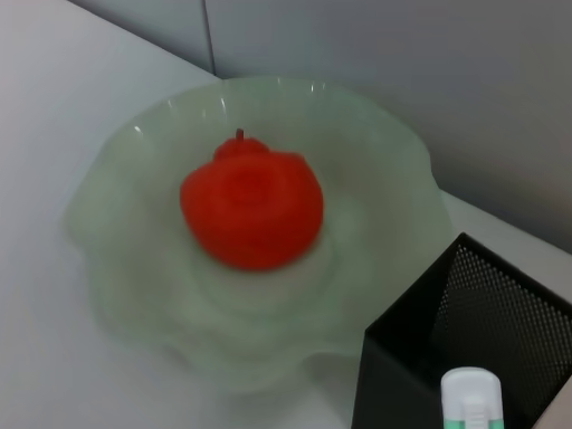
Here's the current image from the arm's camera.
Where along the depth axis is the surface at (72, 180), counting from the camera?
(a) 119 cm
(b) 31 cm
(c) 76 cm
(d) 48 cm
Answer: d
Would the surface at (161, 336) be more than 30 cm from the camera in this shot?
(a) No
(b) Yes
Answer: b
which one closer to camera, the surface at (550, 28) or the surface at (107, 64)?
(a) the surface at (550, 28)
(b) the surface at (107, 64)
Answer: a
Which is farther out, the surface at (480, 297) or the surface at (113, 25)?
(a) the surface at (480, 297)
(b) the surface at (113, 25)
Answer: b
